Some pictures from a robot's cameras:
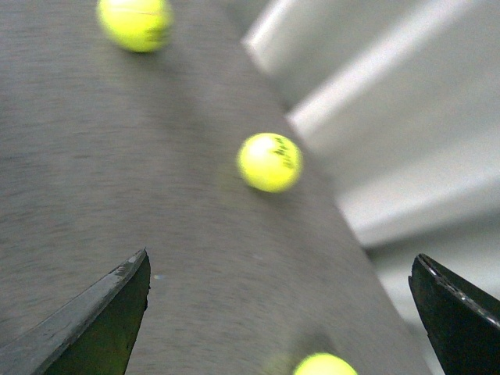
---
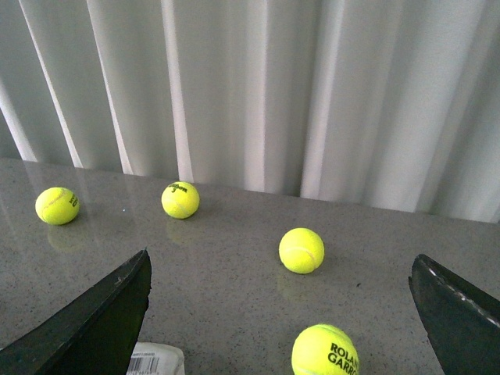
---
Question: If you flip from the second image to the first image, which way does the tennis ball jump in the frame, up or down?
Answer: up

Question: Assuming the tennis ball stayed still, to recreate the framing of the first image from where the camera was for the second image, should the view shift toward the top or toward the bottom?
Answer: toward the bottom

